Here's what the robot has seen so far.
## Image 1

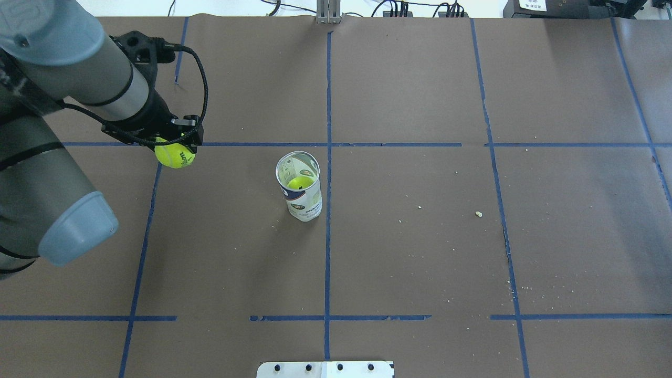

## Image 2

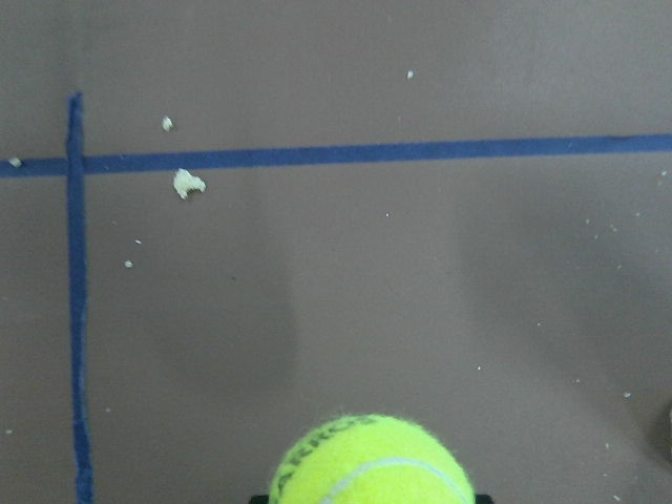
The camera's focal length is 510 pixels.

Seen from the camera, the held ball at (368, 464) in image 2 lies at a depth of 0.151 m.
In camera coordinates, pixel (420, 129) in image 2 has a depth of 0.269 m.
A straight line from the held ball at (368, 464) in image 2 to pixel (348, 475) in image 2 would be 0.007 m long.
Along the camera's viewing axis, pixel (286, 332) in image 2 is 0.261 m out.
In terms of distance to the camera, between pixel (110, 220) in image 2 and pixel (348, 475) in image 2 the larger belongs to pixel (110, 220) in image 2.
